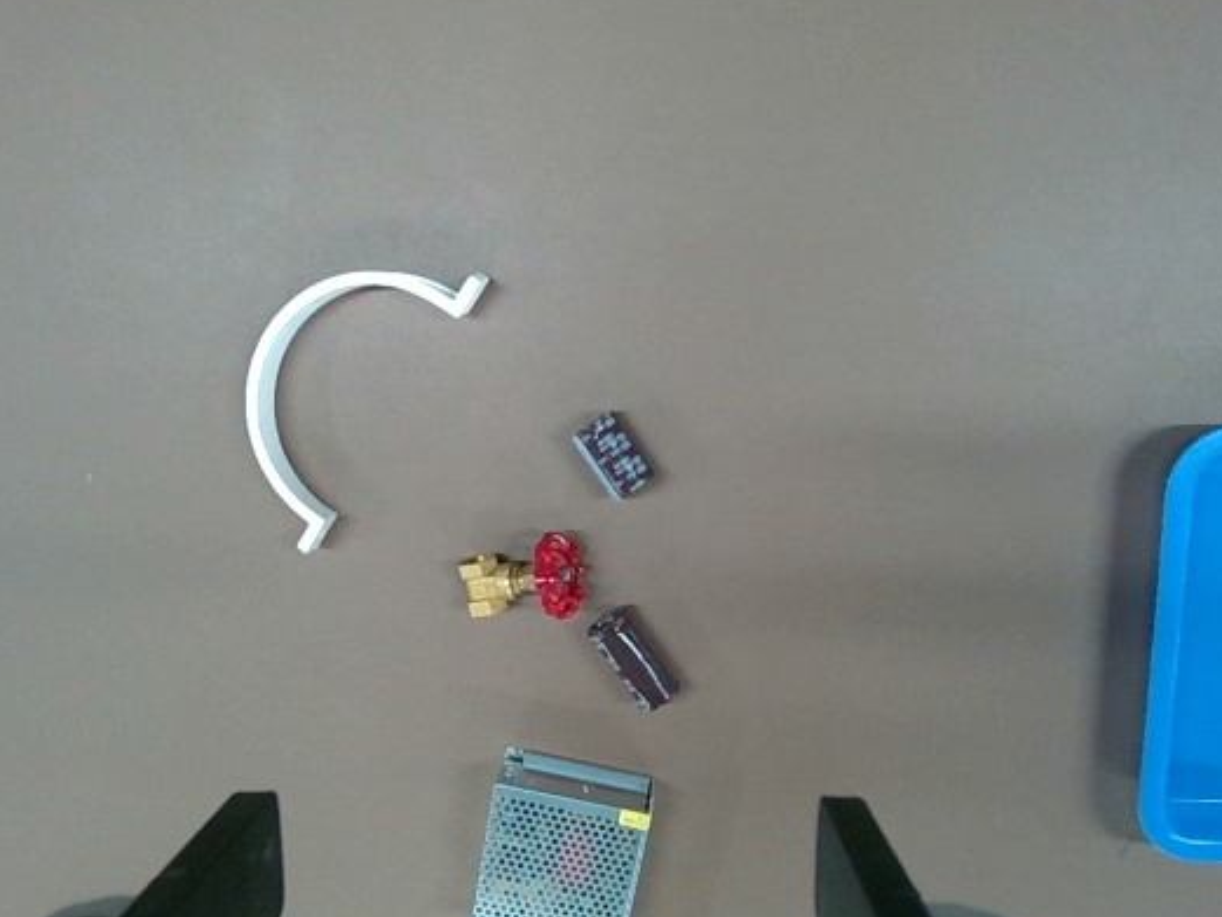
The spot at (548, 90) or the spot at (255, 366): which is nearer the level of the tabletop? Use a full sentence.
Of the spot at (548, 90) and the spot at (255, 366), the spot at (548, 90) is lower.

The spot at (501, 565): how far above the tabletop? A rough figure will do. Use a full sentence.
Relative to the tabletop, the height of the spot at (501, 565) is 17 mm.

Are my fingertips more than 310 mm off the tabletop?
yes

